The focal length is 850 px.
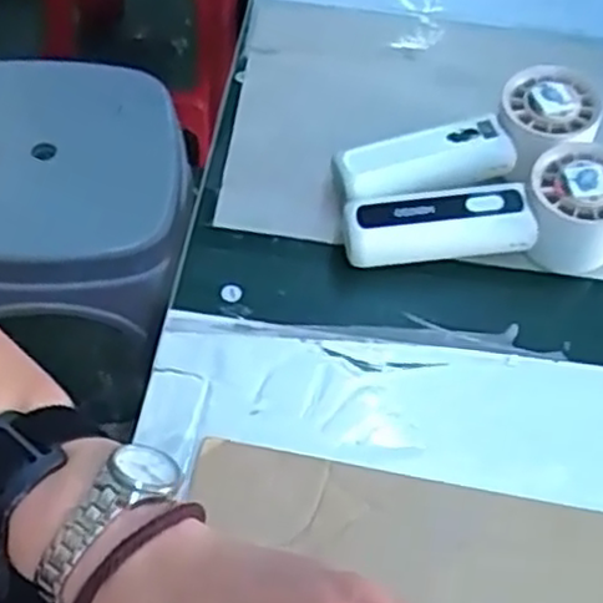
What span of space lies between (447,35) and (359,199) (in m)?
0.21

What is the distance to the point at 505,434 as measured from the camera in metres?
0.43

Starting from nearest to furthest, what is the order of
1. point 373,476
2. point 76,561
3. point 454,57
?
point 76,561 → point 373,476 → point 454,57

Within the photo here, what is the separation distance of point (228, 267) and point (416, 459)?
0.496 feet

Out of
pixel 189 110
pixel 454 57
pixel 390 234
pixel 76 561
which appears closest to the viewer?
pixel 76 561

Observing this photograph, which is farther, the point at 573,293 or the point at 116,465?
the point at 573,293

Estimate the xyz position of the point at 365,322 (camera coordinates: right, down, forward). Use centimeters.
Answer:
(3.5, 1.1, 46.0)

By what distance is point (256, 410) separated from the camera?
0.42 m

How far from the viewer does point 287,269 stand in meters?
0.48

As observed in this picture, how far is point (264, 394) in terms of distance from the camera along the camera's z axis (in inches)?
16.82

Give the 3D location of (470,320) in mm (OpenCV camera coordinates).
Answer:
(92, 11, 464)

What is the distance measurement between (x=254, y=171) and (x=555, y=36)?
9.73 inches

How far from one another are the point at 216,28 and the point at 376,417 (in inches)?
45.44

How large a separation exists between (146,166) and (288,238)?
17.06 inches

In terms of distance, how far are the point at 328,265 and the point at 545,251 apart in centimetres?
12.1

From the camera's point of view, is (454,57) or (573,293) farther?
(454,57)

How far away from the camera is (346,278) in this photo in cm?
47.4

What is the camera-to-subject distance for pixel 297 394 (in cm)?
43.0

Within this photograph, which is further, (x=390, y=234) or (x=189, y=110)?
(x=189, y=110)

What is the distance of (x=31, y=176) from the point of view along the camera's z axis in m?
0.86

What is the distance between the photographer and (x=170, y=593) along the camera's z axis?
0.28 m

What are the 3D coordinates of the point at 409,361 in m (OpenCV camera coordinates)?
(0.057, 0.032, 0.449)

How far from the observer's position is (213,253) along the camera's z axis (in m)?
0.48
